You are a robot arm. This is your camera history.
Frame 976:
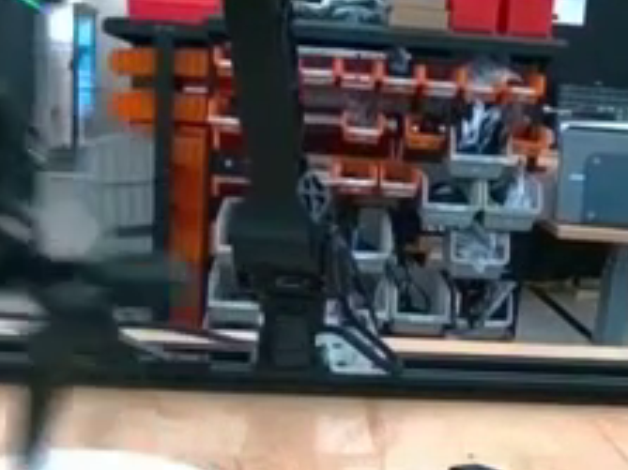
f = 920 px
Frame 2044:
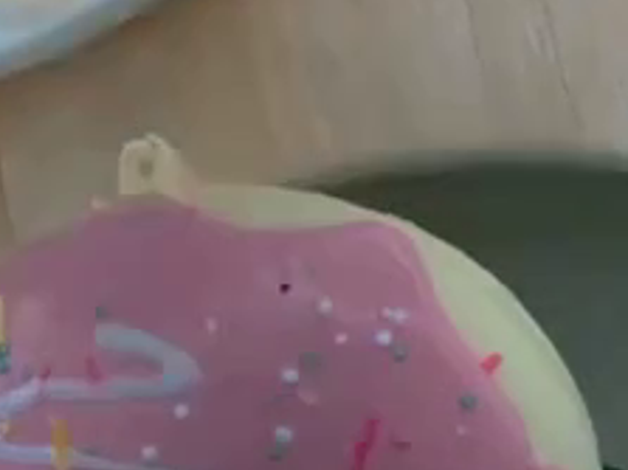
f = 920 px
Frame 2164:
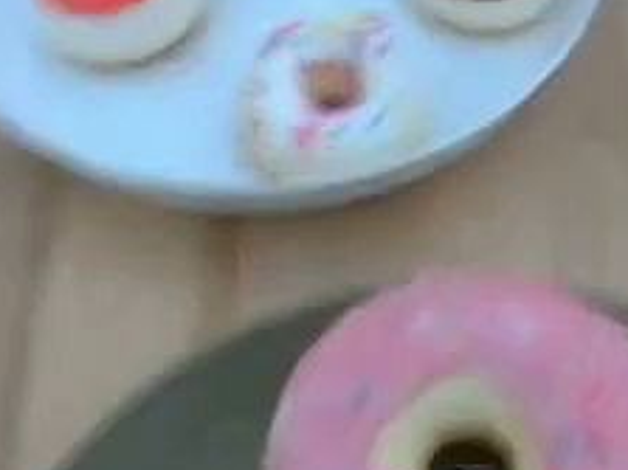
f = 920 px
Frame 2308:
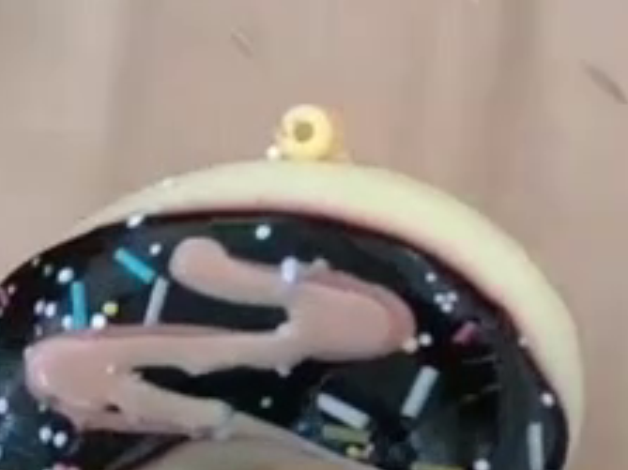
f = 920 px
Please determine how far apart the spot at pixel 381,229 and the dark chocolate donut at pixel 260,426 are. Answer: Looks like 0.02 metres.
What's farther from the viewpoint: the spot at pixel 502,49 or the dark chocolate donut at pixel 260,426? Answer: The farther one is the spot at pixel 502,49.
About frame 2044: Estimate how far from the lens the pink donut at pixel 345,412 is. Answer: The camera is 0.07 metres from the pink donut at pixel 345,412.
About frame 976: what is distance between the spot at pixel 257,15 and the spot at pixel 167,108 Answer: 2.10 metres
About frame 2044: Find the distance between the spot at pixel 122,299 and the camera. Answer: It's about 0.08 metres away.
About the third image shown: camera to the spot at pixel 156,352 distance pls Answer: It's about 0.22 metres away.
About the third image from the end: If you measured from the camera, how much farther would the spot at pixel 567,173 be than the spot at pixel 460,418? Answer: The gap is 0.07 metres.
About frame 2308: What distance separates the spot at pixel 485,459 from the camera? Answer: I'd estimate 0.08 metres.
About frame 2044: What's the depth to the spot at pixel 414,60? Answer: Roughly 0.15 metres.
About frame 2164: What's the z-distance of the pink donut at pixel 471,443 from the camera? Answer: Approximately 0.17 metres.
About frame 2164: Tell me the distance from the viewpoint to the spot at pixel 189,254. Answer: 0.24 metres or so.
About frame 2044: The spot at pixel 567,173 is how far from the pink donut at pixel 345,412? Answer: Roughly 0.08 metres.
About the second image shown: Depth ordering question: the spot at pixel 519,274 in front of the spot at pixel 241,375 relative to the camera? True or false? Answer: false
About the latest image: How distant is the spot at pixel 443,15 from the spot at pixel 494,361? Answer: About 0.08 metres apart.
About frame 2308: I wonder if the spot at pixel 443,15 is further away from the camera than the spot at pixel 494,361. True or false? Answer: true
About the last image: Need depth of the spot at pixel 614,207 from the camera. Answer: 0.14 metres or so.
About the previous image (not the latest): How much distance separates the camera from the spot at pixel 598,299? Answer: I'd estimate 0.23 metres.
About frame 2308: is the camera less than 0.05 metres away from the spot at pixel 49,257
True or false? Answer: false
